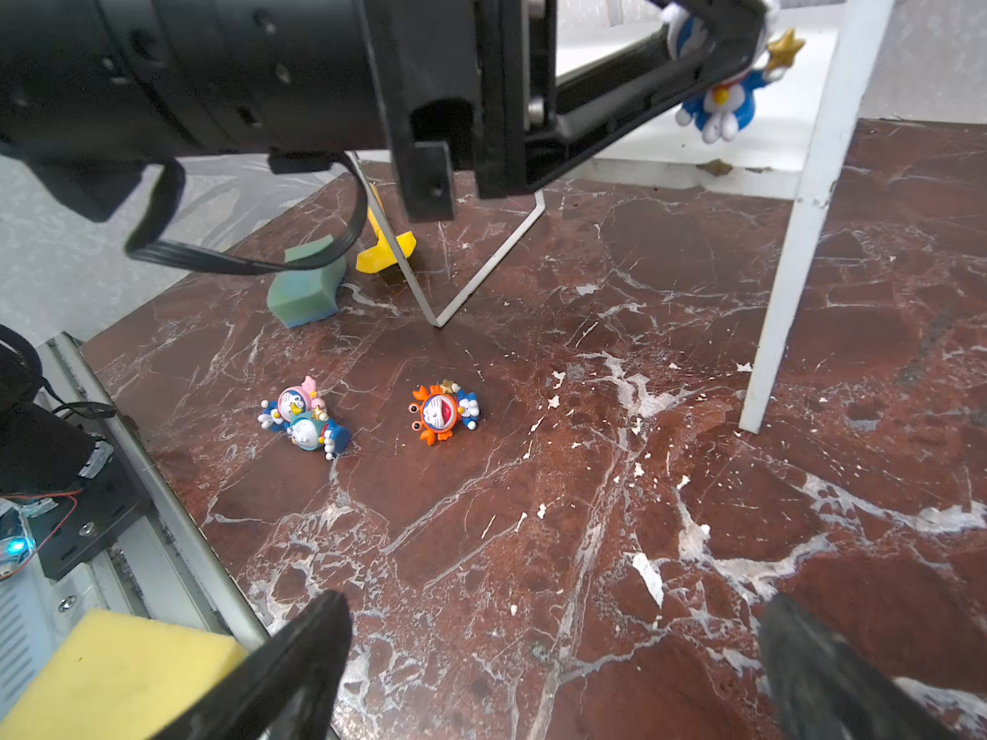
**Question:** Which way should the gripper move sideways to bump into the green sponge, right or left, from the camera's view? Answer in JSON.
**Answer:** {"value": "left"}

**Question:** If you push the orange crab-costume figurine sideways from its right side, as seen from the camera, does it move toward the gripper or away from the gripper? Answer in JSON.
**Answer:** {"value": "away from the gripper"}

**Question:** If a level laser beam moves downward across the image from its top, which of the orange crab-costume figurine or the green sponge does it cross first? Answer in JSON.
**Answer:** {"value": "the green sponge"}

**Question:** From the camera's view, if a tape measure were pulled out from the orange crab-costume figurine to reach the gripper, which way would it extend, left or right? Answer in JSON.
**Answer:** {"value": "right"}

